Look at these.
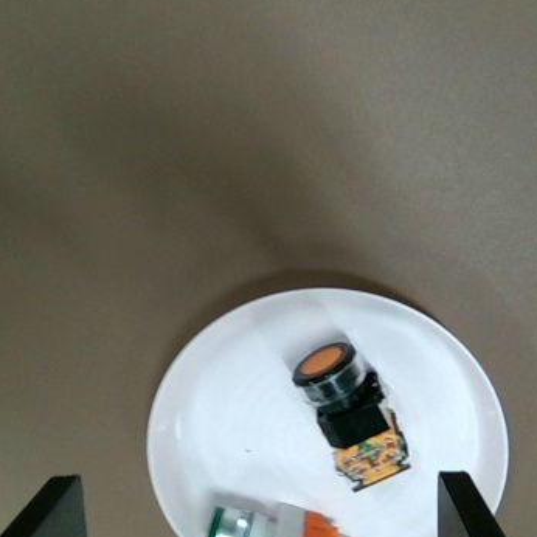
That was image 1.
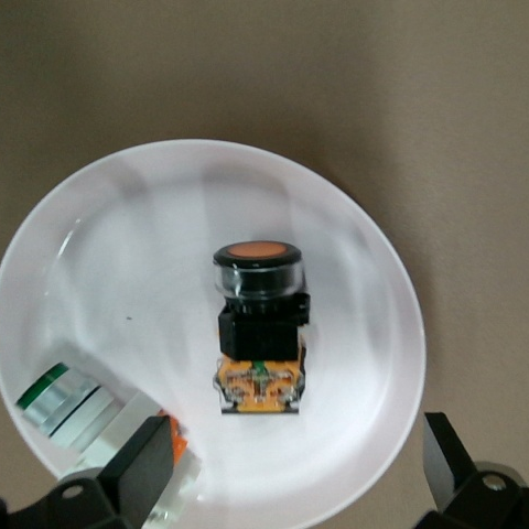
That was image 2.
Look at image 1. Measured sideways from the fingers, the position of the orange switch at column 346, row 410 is 34 mm to the right.
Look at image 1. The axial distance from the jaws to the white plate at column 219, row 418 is 155 mm.
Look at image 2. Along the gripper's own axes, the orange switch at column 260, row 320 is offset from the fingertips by 14 mm to the left, 39 mm up and 4 mm forward.
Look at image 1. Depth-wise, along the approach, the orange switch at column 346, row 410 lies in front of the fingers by 122 mm.
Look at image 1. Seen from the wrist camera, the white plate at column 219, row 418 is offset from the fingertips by 31 mm to the left.
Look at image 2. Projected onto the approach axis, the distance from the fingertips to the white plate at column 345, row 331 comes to 30 mm.
